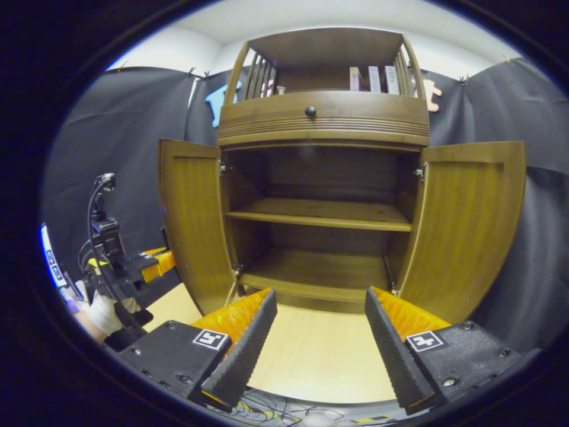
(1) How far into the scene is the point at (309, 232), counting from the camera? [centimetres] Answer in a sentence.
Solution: That's 81.7 cm.
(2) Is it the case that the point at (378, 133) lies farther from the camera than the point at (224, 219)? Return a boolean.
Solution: false
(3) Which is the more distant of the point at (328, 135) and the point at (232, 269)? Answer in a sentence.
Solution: That would be the point at (232, 269).
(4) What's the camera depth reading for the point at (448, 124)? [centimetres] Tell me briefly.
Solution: 60.9 cm, roughly.
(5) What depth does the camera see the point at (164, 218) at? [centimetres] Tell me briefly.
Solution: Approximately 32.0 cm.
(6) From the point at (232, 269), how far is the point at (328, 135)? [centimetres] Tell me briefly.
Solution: Just about 52.5 cm.
